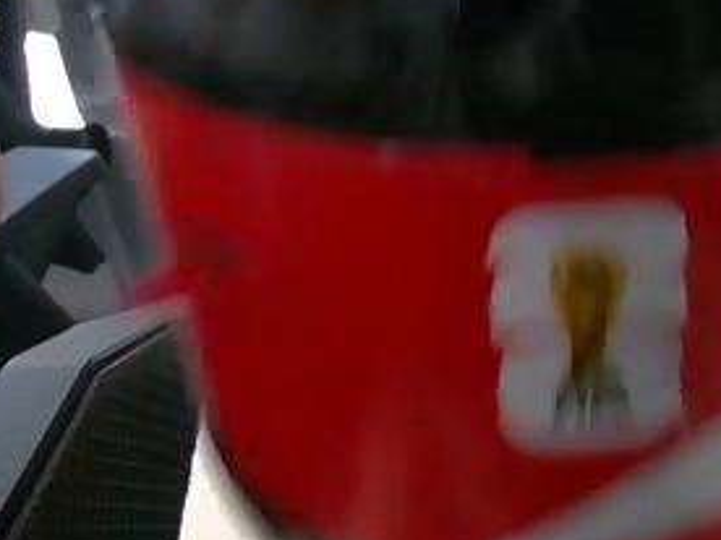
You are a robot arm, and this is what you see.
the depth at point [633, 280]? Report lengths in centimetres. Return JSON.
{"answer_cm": 5.9}

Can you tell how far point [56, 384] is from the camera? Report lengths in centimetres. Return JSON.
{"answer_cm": 7.6}

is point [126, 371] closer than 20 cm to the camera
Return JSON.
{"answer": true}

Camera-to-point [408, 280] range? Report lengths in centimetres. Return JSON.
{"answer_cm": 6.0}

